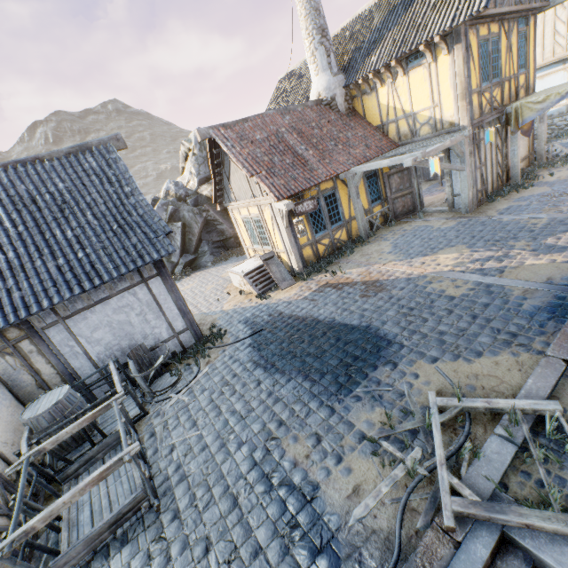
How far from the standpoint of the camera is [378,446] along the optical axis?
4.11 metres

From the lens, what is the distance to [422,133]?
11000 millimetres

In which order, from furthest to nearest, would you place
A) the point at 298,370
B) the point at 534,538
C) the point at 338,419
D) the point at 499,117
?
1. the point at 499,117
2. the point at 298,370
3. the point at 338,419
4. the point at 534,538

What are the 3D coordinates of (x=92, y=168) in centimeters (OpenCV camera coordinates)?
(-499, -302, 741)

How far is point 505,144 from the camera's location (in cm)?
1148

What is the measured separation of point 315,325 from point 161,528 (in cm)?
490

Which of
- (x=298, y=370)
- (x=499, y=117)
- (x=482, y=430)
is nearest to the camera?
(x=482, y=430)

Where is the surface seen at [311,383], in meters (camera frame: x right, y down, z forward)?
(0.54, 1.99, 5.65)

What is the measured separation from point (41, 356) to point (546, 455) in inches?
365

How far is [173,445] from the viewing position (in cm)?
541

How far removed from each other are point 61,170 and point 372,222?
1079 centimetres

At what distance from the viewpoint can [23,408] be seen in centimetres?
633

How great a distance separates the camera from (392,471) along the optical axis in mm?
3740

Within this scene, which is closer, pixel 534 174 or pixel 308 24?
pixel 308 24

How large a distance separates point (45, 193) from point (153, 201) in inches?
447

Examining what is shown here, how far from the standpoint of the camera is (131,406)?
265 inches

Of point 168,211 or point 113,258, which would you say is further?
point 168,211

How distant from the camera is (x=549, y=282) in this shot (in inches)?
236

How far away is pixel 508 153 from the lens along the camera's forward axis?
38.3ft

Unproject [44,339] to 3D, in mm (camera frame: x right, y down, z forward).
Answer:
(-5478, 1270, 6504)

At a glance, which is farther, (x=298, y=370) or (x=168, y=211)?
(x=168, y=211)

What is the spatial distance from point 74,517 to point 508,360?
7.49 meters

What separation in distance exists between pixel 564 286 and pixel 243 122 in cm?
1055
